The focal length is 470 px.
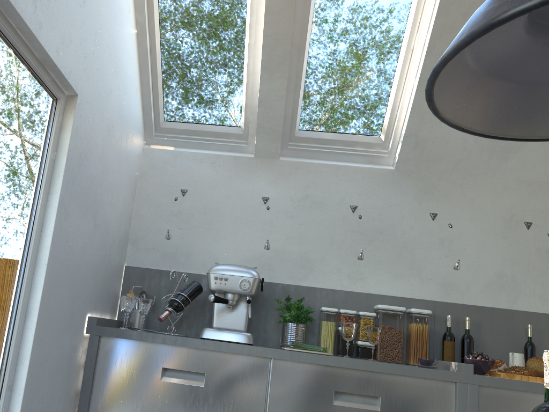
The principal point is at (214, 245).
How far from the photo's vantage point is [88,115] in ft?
7.85

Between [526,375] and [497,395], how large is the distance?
25 centimetres

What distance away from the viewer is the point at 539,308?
3.00 m

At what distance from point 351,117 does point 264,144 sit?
63 centimetres

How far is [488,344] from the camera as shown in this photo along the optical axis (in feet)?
9.76

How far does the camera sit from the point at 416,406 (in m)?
2.44

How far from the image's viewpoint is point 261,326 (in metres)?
3.11

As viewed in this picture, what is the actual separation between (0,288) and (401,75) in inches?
106

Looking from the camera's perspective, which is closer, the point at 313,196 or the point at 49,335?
the point at 49,335

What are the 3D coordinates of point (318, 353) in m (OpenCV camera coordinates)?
(0.55, 0.59, 2.57)

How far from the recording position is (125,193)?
3140mm

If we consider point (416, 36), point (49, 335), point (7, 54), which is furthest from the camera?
point (416, 36)

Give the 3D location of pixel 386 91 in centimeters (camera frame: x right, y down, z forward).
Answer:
(115, -103, 313)

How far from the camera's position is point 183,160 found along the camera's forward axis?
3.39 metres

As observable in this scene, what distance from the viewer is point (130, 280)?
10.6 feet

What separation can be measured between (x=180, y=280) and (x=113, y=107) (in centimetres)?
112

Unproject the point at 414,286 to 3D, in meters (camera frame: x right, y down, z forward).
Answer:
(1.30, 0.27, 3.09)

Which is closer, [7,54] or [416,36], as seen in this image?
[7,54]

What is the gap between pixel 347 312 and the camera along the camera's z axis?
2.95 meters

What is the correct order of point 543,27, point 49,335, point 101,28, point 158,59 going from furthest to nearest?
point 158,59, point 101,28, point 49,335, point 543,27

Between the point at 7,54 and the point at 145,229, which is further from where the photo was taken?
the point at 145,229

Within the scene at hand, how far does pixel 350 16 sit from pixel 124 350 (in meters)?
2.43

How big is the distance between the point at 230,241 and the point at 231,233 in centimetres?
6
